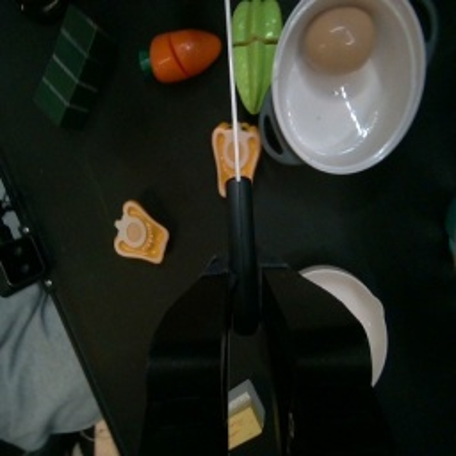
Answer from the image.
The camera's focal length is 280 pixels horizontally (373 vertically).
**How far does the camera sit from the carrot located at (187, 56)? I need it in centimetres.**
27.1 centimetres.

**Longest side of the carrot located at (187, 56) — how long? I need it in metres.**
Around 0.070 metres, longest side.

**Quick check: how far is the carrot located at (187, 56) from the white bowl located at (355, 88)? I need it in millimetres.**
My estimate is 165 millimetres.

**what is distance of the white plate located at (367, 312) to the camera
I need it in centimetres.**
The depth is 26.7 centimetres.

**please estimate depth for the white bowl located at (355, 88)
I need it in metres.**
0.271 metres.

